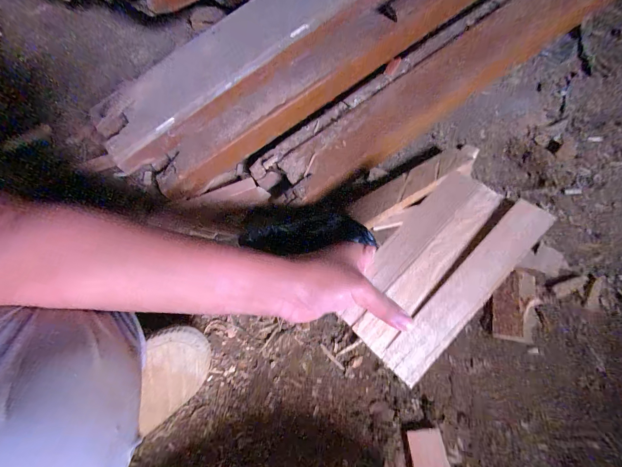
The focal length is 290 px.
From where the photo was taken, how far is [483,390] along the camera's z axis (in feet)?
1.20

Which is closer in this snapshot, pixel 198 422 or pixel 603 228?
pixel 198 422

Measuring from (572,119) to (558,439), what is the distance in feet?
1.90

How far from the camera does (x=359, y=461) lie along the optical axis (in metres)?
0.33

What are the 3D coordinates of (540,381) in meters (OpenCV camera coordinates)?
(0.286, 0.184, 0.366)

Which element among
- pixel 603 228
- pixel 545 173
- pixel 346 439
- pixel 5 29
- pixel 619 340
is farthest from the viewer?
pixel 5 29

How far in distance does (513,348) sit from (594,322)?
0.412ft

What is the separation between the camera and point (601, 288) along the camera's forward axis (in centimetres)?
42.5

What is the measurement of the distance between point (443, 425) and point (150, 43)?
1111mm

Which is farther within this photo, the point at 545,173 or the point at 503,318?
the point at 545,173

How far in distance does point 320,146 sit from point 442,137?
0.28 meters

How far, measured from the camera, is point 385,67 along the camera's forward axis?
530 millimetres

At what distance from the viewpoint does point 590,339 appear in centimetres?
39.1

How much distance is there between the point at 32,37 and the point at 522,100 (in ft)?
4.38

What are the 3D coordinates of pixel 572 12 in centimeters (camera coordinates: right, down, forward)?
(48.4, -40.9, 54.4)

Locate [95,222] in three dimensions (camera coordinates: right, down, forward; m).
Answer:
(-0.187, -0.009, 0.255)

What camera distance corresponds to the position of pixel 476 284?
0.29 m

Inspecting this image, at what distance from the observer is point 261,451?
34.2cm

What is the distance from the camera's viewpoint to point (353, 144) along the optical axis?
1.620ft

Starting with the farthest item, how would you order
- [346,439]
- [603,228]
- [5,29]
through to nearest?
[5,29]
[603,228]
[346,439]

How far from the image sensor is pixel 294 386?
37.6cm

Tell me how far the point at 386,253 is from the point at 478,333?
20.0 cm

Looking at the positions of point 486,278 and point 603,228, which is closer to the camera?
point 486,278
